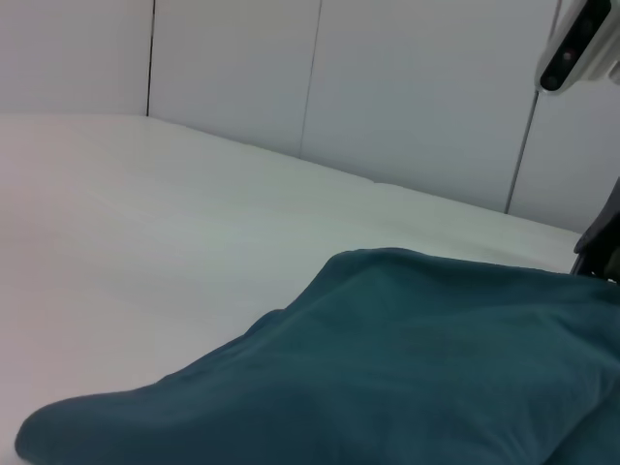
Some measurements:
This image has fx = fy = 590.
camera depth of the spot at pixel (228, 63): 110.7 centimeters
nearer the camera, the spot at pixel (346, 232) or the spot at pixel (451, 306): The spot at pixel (451, 306)
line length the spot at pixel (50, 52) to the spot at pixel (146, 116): 24.0 centimeters
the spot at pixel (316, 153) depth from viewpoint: 104.1 centimeters
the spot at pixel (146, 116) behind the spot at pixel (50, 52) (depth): 20.1 centimeters
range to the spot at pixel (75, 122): 103.8 centimeters
